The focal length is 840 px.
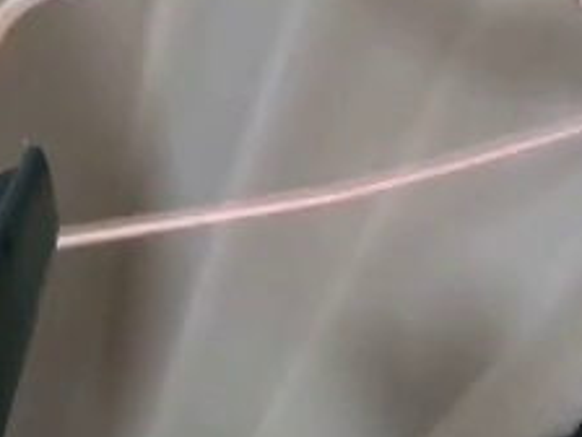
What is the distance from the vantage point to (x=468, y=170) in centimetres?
63.6

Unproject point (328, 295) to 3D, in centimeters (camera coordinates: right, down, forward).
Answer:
(3.4, 6.9, 75.1)

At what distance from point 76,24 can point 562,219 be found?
0.39 m

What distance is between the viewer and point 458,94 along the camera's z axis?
59.9cm

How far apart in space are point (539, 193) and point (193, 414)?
465 mm

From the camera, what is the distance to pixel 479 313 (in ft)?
2.36

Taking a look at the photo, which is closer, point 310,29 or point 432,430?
point 310,29

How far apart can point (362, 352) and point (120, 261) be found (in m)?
0.24

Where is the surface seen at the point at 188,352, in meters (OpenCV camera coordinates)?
(-0.101, 0.133, 0.836)

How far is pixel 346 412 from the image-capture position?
84.6 cm

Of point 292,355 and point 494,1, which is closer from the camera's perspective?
point 494,1

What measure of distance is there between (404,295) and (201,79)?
25.9 centimetres

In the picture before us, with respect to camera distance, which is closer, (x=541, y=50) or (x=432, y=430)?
(x=541, y=50)

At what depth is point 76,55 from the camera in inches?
24.80

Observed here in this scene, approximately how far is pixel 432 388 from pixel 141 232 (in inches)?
12.08

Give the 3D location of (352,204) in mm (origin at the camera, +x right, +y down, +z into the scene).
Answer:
(50, -11, 679)

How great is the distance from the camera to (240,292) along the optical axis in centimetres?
76.1

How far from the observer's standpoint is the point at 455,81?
593 mm

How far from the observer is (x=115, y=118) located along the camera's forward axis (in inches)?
26.01

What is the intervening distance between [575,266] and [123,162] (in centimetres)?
37.4

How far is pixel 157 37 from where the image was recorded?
60.4 cm
